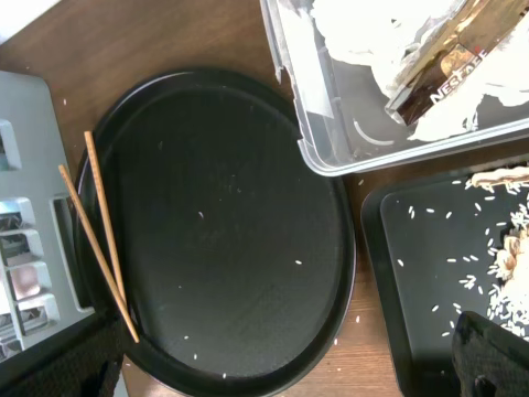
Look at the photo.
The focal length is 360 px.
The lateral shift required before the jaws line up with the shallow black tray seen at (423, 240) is 0.116 metres to the right.
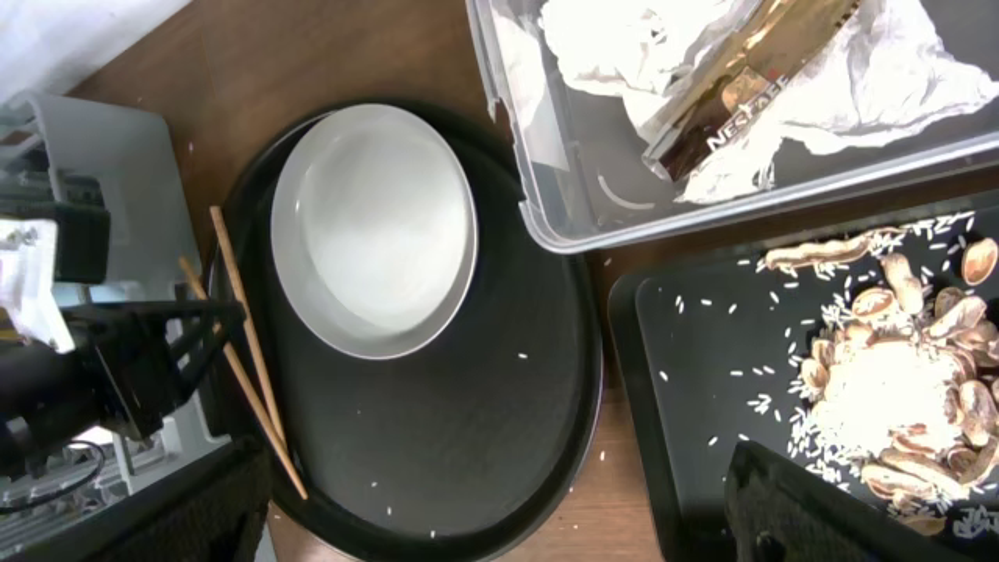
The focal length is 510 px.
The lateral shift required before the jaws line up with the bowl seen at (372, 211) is 0.097 metres to the left.
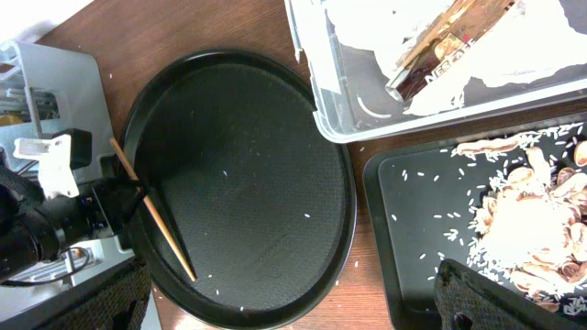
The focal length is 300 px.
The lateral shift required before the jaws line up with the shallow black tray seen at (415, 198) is 0.125 metres to the right.
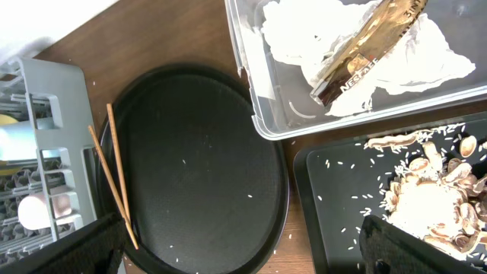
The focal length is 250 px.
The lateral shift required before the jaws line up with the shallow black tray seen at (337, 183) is 0.120 metres to the right.
